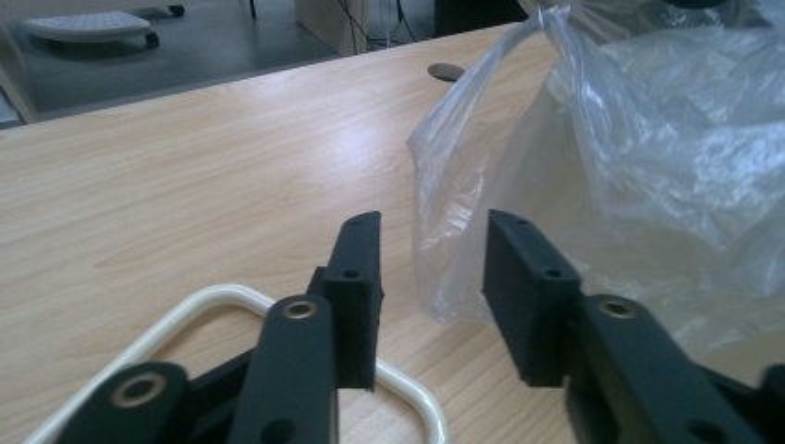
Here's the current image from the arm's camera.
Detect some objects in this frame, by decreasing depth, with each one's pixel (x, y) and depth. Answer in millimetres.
white footrest: [115, 24], 1519 mm
white bent tube: [178, 319], 214 mm

